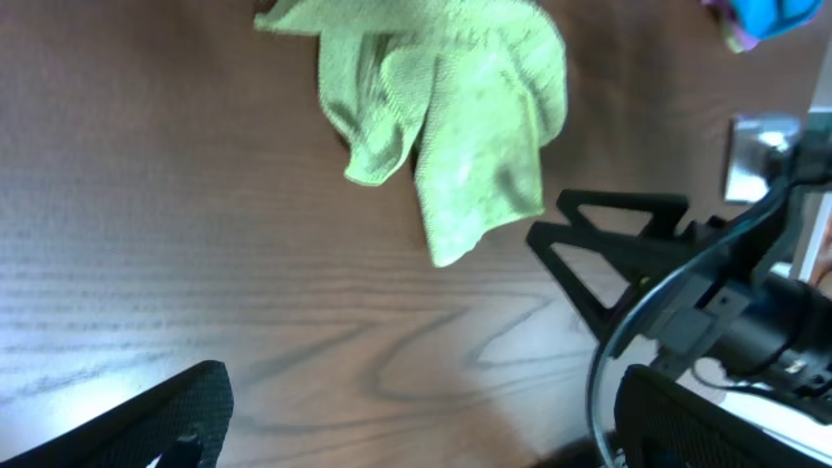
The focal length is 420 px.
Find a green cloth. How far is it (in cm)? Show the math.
Pixel: (443, 69)
Edges: (349, 143), (550, 22)
Span in pixels = √((550 - 349)² + (143 - 22)²) = 235 px
Real span ≈ 12.4 cm
Distance = focal length × real span / span in pixels = 420 × 12.4 / 235 = 22.2 cm
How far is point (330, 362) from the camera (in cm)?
27.2
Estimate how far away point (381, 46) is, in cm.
21.9
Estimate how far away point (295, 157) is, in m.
0.228
